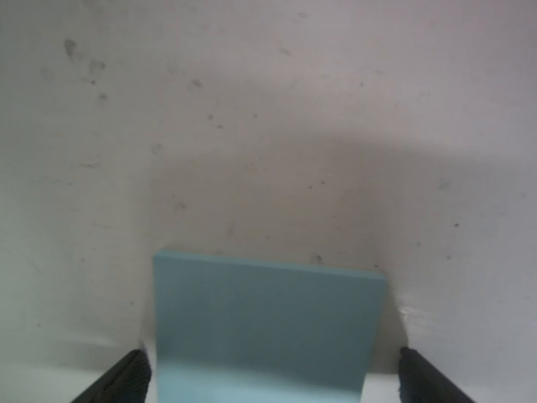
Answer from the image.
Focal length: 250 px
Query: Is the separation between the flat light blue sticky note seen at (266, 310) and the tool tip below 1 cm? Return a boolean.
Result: False
